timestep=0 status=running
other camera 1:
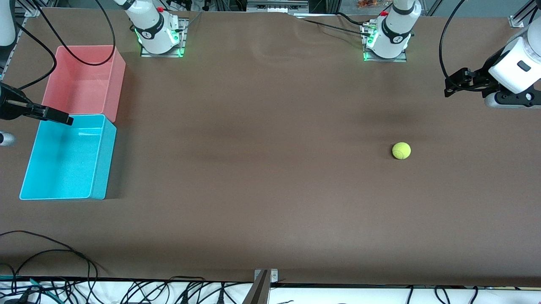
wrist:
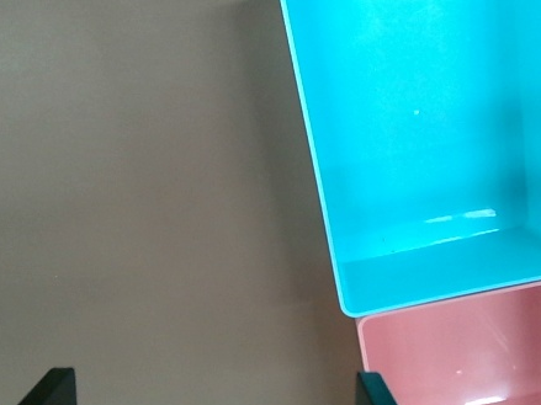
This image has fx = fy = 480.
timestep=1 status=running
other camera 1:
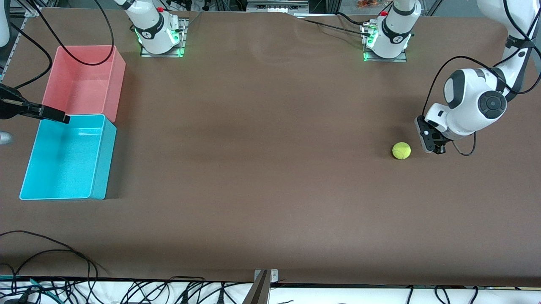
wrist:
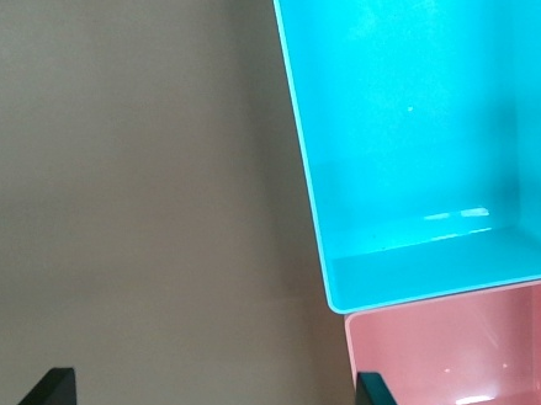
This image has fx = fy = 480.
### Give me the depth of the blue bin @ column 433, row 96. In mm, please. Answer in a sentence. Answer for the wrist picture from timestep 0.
The blue bin @ column 433, row 96 sits 504 mm from the camera.

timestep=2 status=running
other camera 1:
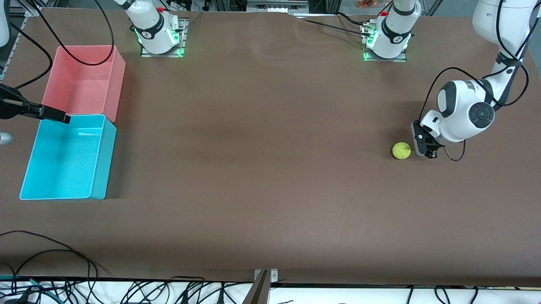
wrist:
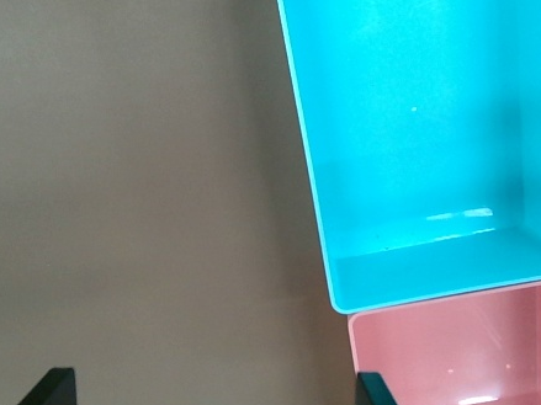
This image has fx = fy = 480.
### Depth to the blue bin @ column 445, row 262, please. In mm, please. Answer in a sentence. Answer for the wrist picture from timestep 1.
In camera coordinates, the blue bin @ column 445, row 262 has a depth of 502 mm.

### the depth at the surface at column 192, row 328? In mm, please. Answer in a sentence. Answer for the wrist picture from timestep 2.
In camera coordinates, the surface at column 192, row 328 has a depth of 573 mm.

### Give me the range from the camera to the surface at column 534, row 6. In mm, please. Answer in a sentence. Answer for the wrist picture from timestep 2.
The z-distance from the camera to the surface at column 534, row 6 is 448 mm.

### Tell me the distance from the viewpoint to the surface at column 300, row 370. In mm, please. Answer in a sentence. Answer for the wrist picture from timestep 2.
The distance between the lens and the surface at column 300, row 370 is 594 mm.

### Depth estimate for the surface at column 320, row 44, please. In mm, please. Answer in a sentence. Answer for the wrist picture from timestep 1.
The surface at column 320, row 44 is at a depth of 481 mm.

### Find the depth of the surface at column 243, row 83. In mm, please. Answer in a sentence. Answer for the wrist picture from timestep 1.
The range from the camera to the surface at column 243, row 83 is 490 mm.

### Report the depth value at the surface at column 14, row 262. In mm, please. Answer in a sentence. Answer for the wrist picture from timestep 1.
The camera sees the surface at column 14, row 262 at a depth of 541 mm.

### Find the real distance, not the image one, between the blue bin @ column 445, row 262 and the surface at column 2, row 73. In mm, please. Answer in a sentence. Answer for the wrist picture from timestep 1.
Between the blue bin @ column 445, row 262 and the surface at column 2, row 73, the distance is 500 mm.

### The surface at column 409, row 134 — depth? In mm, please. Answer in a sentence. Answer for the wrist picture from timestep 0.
By my estimate, the surface at column 409, row 134 is 515 mm from the camera.

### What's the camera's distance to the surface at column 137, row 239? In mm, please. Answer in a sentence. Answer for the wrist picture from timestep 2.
Along the camera's viewing axis, the surface at column 137, row 239 is 538 mm out.

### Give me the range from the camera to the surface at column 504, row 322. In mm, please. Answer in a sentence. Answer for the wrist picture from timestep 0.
The depth of the surface at column 504, row 322 is 579 mm.

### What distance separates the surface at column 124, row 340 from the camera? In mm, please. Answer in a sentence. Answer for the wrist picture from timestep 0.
The surface at column 124, row 340 appears at a camera distance of 573 mm.

